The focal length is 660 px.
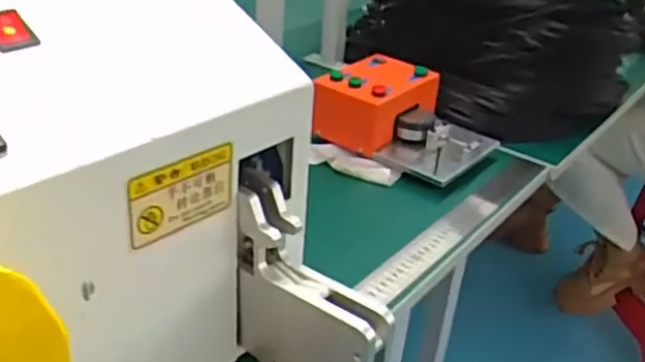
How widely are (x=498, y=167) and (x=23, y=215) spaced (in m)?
0.686

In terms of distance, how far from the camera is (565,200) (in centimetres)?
177.9

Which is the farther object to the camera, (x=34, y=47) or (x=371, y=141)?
(x=371, y=141)

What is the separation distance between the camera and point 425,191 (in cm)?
84.3

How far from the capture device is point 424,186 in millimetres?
842

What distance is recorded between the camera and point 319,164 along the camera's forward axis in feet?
2.874

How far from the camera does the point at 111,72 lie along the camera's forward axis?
403 millimetres

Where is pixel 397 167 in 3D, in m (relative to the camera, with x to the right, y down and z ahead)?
(0.097, -0.017, 0.853)

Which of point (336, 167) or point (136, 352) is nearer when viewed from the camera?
point (136, 352)

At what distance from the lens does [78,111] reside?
372mm

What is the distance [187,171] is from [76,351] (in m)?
0.125

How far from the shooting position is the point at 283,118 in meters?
0.465

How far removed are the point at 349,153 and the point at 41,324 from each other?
23.47 inches

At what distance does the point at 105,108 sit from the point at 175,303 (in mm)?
149

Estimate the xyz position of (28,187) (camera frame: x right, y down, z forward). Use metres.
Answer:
(-0.146, 0.003, 0.329)

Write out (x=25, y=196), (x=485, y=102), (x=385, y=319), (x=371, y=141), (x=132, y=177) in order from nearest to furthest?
(x=25, y=196)
(x=132, y=177)
(x=385, y=319)
(x=371, y=141)
(x=485, y=102)

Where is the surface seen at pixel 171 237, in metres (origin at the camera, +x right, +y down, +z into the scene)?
(-0.096, 0.036, 0.421)

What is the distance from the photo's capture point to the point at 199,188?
42.2 centimetres

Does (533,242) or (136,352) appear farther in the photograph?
(533,242)

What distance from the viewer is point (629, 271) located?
1730 mm

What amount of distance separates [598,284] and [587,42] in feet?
2.993

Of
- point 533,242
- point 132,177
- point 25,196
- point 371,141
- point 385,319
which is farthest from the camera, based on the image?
point 533,242

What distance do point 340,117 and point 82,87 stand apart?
512 millimetres
